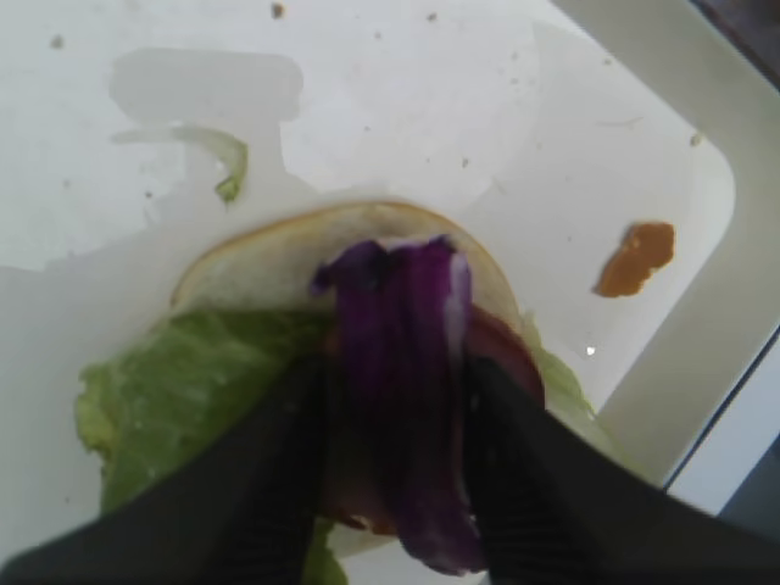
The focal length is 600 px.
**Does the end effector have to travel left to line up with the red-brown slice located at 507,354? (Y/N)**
N

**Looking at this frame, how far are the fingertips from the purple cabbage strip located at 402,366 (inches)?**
0.7

